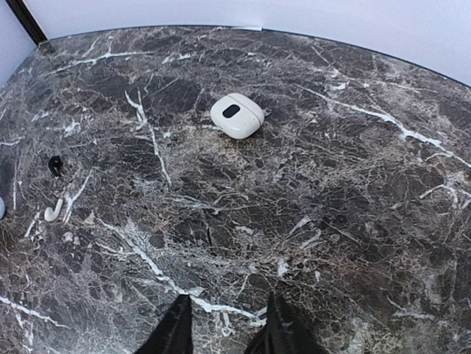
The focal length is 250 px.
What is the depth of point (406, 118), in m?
0.247
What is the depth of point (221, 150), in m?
0.256
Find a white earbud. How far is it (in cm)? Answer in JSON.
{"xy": [51, 214], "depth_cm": 24.3}
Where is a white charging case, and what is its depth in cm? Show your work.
Pixel: (238, 116)
Edges: (222, 130), (252, 100)
Span in pixels = sqrt((252 - 222)^2 + (130 - 100)^2) = 42 px
Real span: about 4.4 cm
Depth = focal length * real span / span in pixels = 250 * 4.4 / 42 = 26.2 cm
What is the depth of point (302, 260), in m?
0.199
